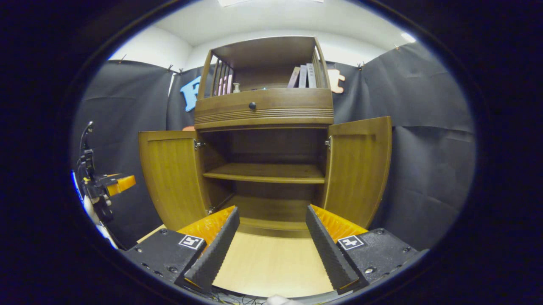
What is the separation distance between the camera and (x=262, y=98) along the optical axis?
44.2cm

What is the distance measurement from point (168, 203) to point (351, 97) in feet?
4.463

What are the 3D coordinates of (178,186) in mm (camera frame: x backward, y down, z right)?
(-386, 122, -332)

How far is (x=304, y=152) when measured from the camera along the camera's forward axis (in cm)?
81.5

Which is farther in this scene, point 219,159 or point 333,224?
point 219,159

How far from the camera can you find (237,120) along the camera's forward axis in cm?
46.7

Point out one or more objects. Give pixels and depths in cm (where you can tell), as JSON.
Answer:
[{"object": "cabinet", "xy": [265, 110], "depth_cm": 44.7}, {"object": "light counter", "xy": [271, 267]}]

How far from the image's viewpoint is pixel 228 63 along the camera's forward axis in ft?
2.223

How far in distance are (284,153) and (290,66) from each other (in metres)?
0.699

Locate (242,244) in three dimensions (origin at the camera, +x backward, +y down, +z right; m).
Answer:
(-0.502, 0.479, -0.143)

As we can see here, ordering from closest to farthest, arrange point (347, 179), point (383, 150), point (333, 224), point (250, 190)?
point (333, 224) < point (383, 150) < point (347, 179) < point (250, 190)

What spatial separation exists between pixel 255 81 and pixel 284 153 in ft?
1.961

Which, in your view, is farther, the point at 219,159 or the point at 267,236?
the point at 219,159

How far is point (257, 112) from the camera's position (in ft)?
1.484

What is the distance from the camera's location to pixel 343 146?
32.5cm

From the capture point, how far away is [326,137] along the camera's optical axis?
47.7 centimetres

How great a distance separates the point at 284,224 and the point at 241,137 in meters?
0.623

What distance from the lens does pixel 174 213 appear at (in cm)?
33.4
